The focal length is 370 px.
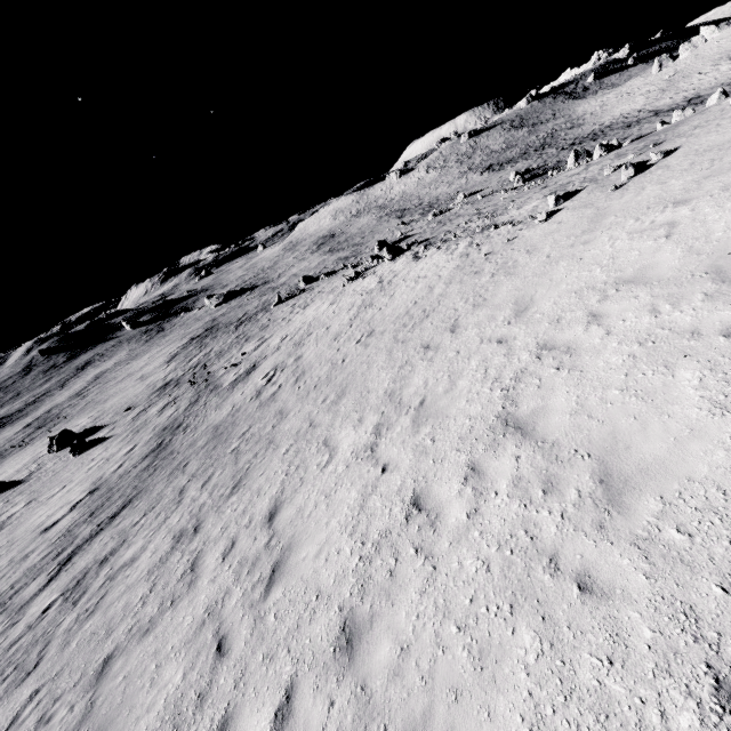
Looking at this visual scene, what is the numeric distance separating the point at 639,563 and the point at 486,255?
13.2 m

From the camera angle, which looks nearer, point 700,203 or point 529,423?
point 529,423

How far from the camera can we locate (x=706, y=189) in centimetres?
842

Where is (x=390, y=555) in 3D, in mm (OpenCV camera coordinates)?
(392, 3034, 5832)

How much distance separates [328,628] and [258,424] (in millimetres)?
9112

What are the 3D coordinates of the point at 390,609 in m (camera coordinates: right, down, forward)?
(0.34, 3.41, 5.12)

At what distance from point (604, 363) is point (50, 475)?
28.8 metres

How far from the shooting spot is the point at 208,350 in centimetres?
3697

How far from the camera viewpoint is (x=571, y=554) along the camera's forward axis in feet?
14.1

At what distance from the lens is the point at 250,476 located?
10641 mm

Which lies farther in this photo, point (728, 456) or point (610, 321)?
point (610, 321)

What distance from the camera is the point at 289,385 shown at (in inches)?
612

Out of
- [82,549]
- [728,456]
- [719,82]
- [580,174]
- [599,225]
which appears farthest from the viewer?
[719,82]

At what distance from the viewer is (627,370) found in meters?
5.89

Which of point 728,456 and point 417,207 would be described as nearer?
point 728,456

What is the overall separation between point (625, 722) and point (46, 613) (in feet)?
43.9

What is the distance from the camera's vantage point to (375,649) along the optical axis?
15.7 ft

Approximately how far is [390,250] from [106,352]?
2948 inches

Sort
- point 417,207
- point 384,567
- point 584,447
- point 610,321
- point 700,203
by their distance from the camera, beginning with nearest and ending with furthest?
point 584,447
point 384,567
point 610,321
point 700,203
point 417,207

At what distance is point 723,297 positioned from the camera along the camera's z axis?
5746mm

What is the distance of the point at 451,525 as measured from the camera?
559 cm

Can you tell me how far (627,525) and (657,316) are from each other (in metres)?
4.02

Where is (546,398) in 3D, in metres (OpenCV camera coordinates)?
(3.21, 0.58, 6.49)
